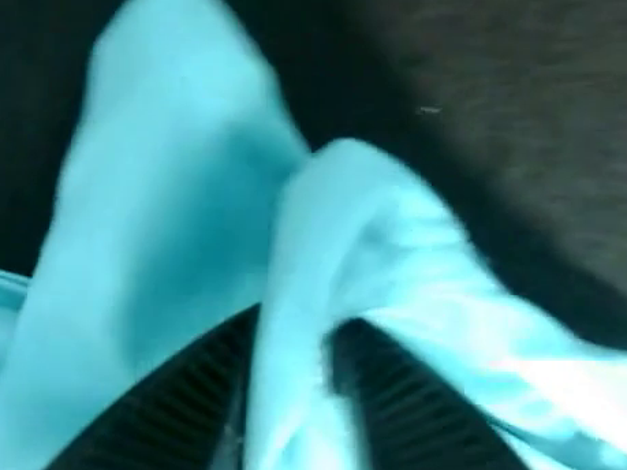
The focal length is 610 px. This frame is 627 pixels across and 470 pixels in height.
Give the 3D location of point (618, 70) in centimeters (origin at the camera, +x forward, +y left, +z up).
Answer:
(13.3, -6.6, 3.6)

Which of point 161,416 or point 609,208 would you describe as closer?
point 161,416

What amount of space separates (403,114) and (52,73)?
8.3 centimetres

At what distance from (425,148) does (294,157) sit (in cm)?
3.1

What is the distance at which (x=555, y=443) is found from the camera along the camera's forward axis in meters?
0.158

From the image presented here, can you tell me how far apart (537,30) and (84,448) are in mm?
117

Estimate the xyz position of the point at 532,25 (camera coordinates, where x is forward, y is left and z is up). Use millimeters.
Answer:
(130, -46, 45)

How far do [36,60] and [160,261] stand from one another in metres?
0.055

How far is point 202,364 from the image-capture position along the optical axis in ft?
0.367

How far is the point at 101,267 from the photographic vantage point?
149 millimetres

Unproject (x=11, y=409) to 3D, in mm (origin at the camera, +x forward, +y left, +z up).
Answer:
(157, 75, -44)

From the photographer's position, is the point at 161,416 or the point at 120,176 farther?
the point at 120,176

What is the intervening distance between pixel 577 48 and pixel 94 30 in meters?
0.107

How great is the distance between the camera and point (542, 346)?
0.149 meters

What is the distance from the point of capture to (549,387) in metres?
0.153

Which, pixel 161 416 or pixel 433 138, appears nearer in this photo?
pixel 161 416

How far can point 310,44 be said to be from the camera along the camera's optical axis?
136 mm

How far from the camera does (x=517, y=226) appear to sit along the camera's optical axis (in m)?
0.153

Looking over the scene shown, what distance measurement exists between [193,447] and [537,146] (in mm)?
101

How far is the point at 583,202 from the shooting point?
0.488 feet

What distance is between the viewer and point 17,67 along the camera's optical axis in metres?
0.147
